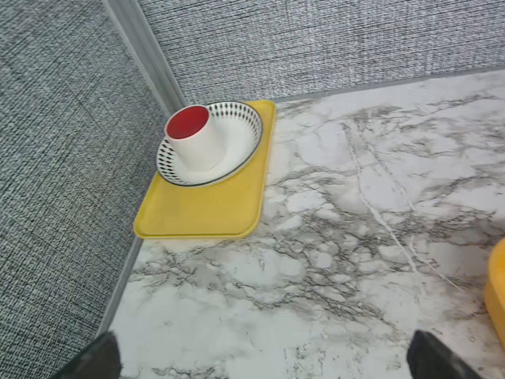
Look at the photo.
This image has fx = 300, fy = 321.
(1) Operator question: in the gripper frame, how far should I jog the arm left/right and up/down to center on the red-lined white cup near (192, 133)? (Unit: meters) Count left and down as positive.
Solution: 0.108, 0.071
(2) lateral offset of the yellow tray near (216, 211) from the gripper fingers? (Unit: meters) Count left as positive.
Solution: 0.068
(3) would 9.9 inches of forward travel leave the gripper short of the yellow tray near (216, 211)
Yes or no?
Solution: Yes.
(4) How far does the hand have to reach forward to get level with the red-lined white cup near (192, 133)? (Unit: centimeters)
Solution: 39.7
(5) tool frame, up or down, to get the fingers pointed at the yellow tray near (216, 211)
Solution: down
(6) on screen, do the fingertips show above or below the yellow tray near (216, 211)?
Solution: Below.
